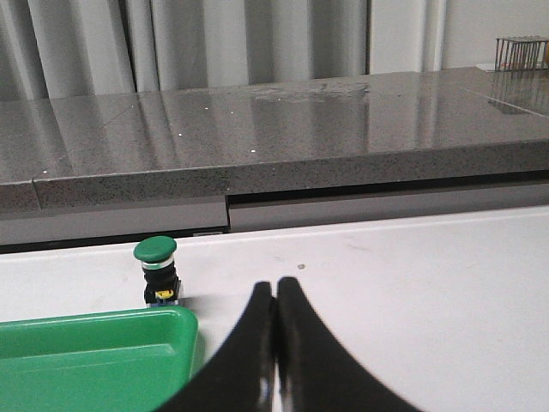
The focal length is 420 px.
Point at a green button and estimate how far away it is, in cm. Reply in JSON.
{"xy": [157, 269], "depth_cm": 38.3}
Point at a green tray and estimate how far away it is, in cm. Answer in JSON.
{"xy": [87, 356], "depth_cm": 37.4}
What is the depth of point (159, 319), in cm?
38.0
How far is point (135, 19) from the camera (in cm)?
104.1
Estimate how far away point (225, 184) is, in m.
0.524
